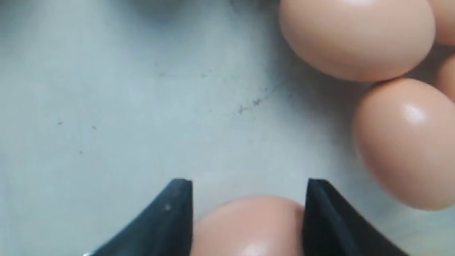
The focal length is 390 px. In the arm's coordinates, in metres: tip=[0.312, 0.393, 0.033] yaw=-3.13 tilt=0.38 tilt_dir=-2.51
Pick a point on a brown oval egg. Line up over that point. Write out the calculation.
Brown oval egg: pixel (414, 139)
Spot straight below the gripper: (250, 206)
Offset right in the image ≈ 0.058 m
Offset up in the image ≈ 0.018 m
Image right, in the arm's axes = (cos(yaw), sin(yaw)) = (cos(-3.13), sin(-3.13)) = (-1.000, -0.012)
Image up, in the arm's axes = (-sin(yaw), cos(yaw)) = (0.012, -1.000)
Move = offset right × image right + offset up × image up = 0.058 × (-1.000, -0.012) + 0.018 × (0.012, -1.000) = (-0.058, -0.019) m
New position = tip + move = (0.312, 0.393) + (-0.058, -0.019) = (0.254, 0.374) m
Length of the move = √((-0.058)² + (-0.019)²) = 0.061 m
Lined up to begin with (within 0.02 m)? 0.061 ≥ 0.02, so no
